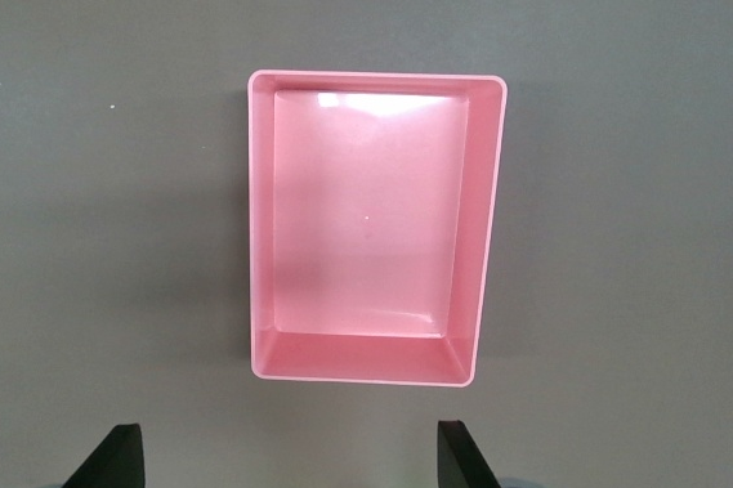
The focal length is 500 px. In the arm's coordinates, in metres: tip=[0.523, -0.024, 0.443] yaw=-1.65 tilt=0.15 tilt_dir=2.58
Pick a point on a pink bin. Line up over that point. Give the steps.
Pink bin: at (366, 229)
Going straight down, the gripper lands at: (337, 207)
Offset right in the image ≈ 0.034 m
Offset up in the image ≈ -0.026 m
Image right, in the arm's axes = (cos(yaw), sin(yaw)) = (cos(-1.65), sin(-1.65)) = (-0.079, -0.997)
Image up, in the arm's axes = (-sin(yaw), cos(yaw)) = (0.997, -0.079)
Move = offset right × image right + offset up × image up = 0.034 × (-0.079, -0.997) + (-0.026) × (0.997, -0.079) = (-0.029, -0.032) m
Target = tip + move = (0.523, -0.024) + (-0.029, -0.032) = (0.494, -0.056) m
Length of the move = √((-0.029)² + (-0.032)²) = 0.043 m
Lined up to begin with (within 0.02 m)? 0.043 ≥ 0.02, so no
